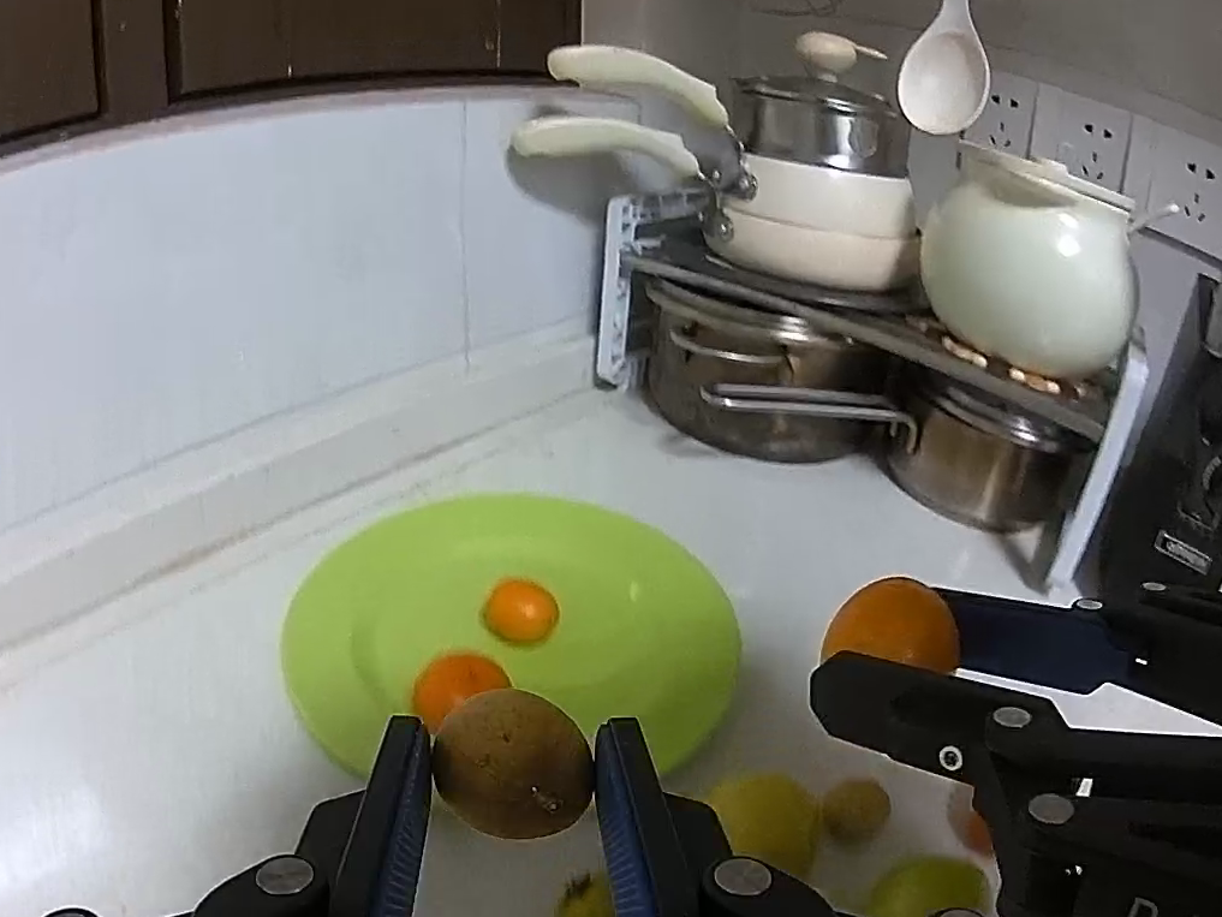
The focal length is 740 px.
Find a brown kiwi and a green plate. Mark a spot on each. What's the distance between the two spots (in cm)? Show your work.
Brown kiwi: at (513, 761), depth ≈ 11.4 cm
Green plate: at (641, 601), depth ≈ 38.6 cm
Offset in the image plane ≈ 6.9 cm
Depth offset = 38.6 - 11.4 = 27.2 cm
Straight-line distance = sqrt(offset in the image plane^2 + depth offset^2) = sqrt(6.9^2 + 27.2^2) = 28.1 cm
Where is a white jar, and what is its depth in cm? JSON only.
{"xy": [1031, 275], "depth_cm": 32.7}
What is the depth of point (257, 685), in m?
0.34
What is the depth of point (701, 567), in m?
0.39
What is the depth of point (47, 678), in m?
0.34
